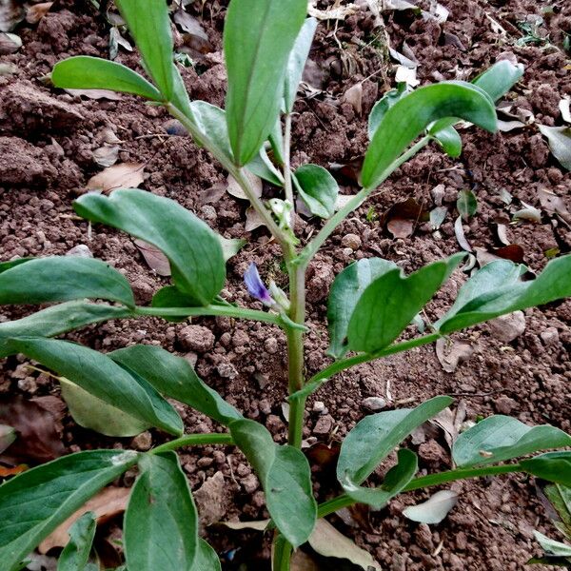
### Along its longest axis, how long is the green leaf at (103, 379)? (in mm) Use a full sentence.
The overall length of the green leaf at (103, 379) works out to 71mm.

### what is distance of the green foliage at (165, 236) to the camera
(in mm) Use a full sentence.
As far as I can tell, the green foliage at (165, 236) is 315mm from the camera.

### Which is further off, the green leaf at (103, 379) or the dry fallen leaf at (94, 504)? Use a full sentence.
Ranking the green leaf at (103, 379) and the dry fallen leaf at (94, 504) by depth, the farther comes out as the dry fallen leaf.

